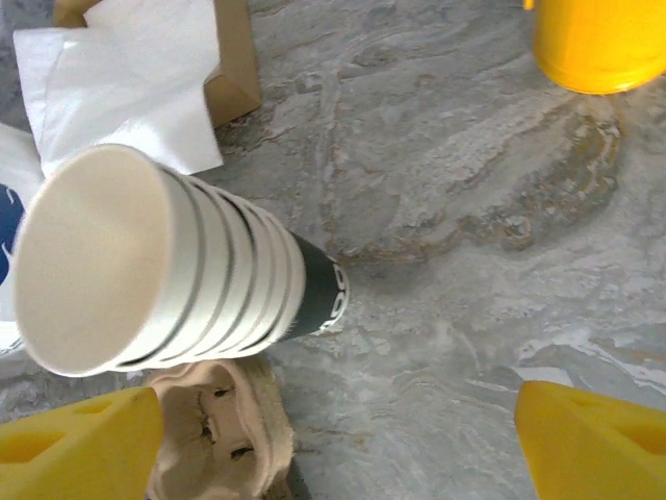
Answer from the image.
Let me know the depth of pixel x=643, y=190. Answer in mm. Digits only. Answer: 248
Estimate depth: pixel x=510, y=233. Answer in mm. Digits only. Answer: 276
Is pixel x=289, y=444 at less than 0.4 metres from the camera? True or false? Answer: true
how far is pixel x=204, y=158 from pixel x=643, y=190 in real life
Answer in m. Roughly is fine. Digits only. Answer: 0.32
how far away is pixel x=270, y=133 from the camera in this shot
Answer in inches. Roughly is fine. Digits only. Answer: 15
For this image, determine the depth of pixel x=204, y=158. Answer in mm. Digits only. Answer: 348
